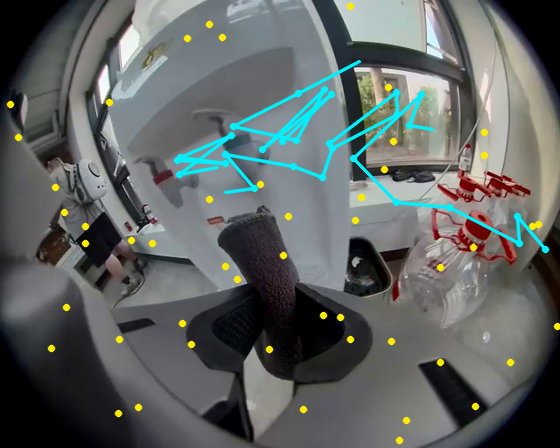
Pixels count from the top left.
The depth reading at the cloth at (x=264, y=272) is 87 mm.
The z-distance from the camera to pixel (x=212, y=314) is 56 mm.
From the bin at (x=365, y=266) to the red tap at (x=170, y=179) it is 630 mm.
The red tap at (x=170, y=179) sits 129 mm from the camera.
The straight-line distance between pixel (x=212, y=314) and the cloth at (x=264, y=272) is 42 mm.
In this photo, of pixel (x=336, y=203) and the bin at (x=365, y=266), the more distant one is the bin at (x=365, y=266).
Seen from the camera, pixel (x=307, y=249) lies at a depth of 212 mm.
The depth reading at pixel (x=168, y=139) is 122 mm.
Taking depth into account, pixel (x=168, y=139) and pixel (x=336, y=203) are 221 mm apart.
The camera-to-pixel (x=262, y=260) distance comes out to 88 mm.
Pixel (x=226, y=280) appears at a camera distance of 279 mm.
